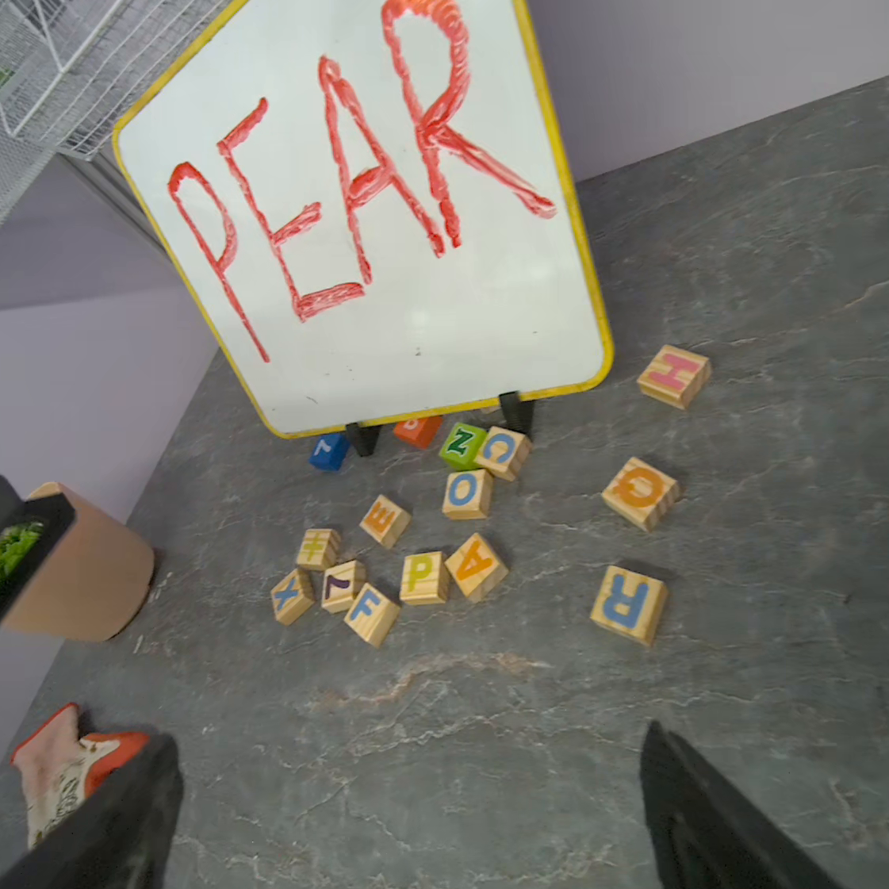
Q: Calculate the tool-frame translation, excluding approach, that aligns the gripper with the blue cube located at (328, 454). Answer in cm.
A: left by 8 centimetres, then down by 12 centimetres
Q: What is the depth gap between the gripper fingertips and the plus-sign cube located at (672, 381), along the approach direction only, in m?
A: 0.25 metres
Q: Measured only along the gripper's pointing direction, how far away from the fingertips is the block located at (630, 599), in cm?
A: 16 centimetres
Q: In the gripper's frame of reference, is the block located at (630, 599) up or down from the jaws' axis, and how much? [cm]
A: down by 10 centimetres
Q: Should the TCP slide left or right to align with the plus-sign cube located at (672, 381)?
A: right
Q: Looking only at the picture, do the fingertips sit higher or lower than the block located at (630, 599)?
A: lower
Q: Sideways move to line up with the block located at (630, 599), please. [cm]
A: right by 11 centimetres
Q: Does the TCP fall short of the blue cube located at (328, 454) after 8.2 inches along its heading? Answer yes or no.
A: yes
